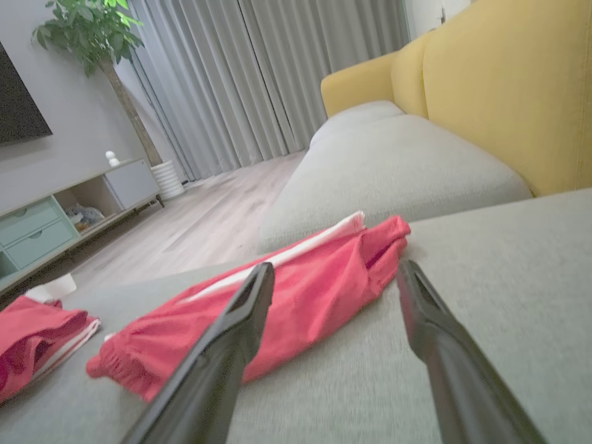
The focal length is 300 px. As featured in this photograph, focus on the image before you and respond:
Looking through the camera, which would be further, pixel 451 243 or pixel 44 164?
pixel 44 164

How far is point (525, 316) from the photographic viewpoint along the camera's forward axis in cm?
19.2

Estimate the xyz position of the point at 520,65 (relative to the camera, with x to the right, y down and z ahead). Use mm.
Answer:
(403, -285, 521)

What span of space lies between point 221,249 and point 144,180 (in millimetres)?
1728

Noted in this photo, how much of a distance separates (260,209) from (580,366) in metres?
1.946

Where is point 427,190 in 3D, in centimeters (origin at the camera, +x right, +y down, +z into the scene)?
(24.7, -5.9, 55.6)

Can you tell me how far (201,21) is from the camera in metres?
3.456

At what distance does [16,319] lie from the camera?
0.368m

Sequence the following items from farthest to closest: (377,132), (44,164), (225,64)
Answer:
(225,64), (44,164), (377,132)

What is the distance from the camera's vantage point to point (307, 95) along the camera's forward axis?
3560 millimetres

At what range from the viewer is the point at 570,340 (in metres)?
0.165

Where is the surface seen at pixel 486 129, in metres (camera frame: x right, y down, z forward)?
(0.465, -0.228, 0.713)

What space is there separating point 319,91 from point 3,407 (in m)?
3.641

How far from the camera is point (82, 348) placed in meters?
0.372

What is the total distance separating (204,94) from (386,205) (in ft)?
12.098

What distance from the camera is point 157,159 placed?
3.407 meters

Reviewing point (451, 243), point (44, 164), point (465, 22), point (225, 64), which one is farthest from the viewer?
point (225, 64)

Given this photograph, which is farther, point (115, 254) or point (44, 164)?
point (44, 164)

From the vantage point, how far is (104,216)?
107.35 inches

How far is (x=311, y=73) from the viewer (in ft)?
11.371

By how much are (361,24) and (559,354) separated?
12.226 ft

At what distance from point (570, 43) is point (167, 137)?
13.740 feet
